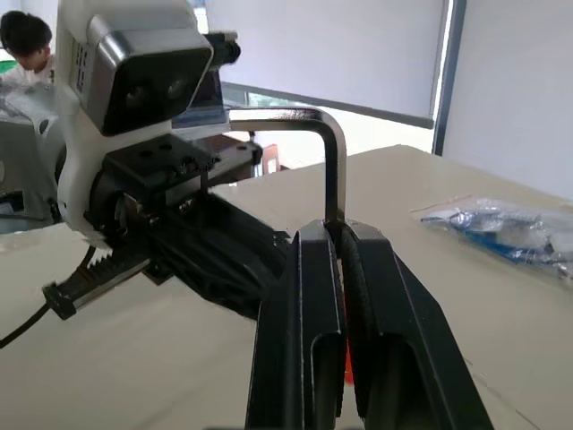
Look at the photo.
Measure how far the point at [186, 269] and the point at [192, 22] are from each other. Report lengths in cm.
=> 8.9
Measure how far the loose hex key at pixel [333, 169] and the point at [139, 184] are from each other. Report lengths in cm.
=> 7.7
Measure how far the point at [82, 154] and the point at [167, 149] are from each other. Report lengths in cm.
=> 3.2
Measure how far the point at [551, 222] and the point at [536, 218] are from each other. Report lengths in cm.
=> 1.9
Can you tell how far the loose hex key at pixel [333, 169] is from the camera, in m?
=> 0.093
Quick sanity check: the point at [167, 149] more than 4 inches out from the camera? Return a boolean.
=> True
